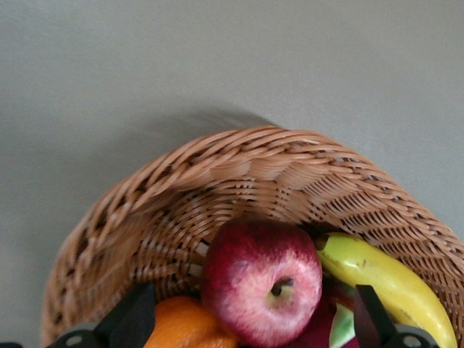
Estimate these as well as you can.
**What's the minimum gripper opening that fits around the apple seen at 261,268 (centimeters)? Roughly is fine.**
The estimated width of the apple seen at 261,268 is 7 cm.

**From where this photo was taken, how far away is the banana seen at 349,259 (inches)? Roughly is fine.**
Measured from the camera, the banana seen at 349,259 is 10 in away.

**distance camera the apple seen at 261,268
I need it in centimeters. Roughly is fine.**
The distance between the lens and the apple seen at 261,268 is 17 cm.

